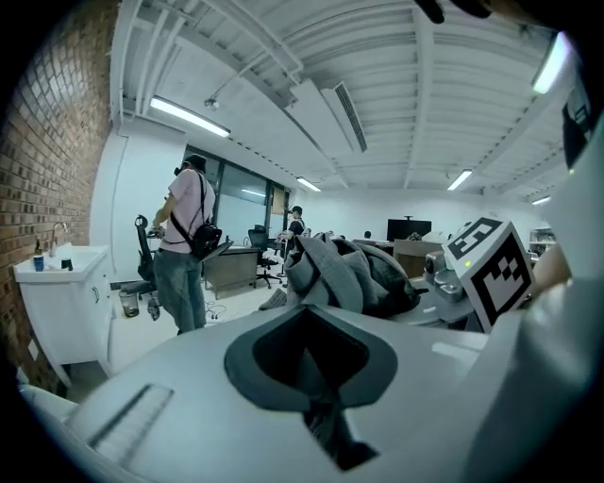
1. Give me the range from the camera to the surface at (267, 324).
approx. 7.1 cm
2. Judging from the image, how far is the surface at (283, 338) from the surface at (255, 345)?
approx. 2.4 cm
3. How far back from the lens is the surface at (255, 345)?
approx. 5.5 cm
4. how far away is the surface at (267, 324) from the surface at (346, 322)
approx. 4.5 cm
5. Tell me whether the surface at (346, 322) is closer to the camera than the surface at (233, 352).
no
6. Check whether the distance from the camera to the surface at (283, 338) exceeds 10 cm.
no
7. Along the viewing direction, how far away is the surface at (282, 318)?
approx. 7.9 cm
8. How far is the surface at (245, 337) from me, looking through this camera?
approx. 5.9 cm
